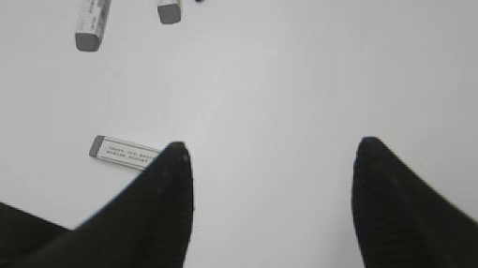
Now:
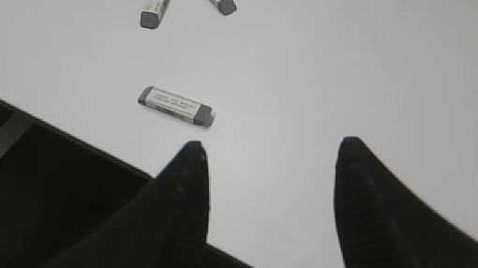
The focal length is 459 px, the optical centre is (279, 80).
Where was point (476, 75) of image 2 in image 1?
out of view
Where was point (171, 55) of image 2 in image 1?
[120, 86]
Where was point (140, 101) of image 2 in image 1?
[92, 156]
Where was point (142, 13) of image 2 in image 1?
[77, 35]
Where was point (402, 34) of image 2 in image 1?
[396, 17]
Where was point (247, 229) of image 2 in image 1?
out of view
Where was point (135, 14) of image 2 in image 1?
[67, 35]
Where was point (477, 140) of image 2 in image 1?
out of view
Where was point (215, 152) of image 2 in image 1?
hidden
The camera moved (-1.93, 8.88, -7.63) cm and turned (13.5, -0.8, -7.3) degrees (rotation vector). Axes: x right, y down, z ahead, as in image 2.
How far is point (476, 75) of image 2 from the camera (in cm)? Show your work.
In image 1: out of view, so can't triangulate
Depth by eye ~ 39.8 cm
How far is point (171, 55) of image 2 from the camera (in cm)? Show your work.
In image 1: (120, 86)
Lens distortion: small
Without the rotation = (120, 86) rotated by (-13.5, 0.8, 7.3) degrees = (117, 175)
Shift in y = 175 - 55 = 120 px
Pixels from centre = 175 - 80 = 95 px
Depth = (focal length * move down - pixels from centre * move ahead) / shift = (459 * 8.88 - 95 * (-7.63)) / 120 = (4075.92 - (-724.85)) / 120 = 4800.77 / 120 = 40.0 cm
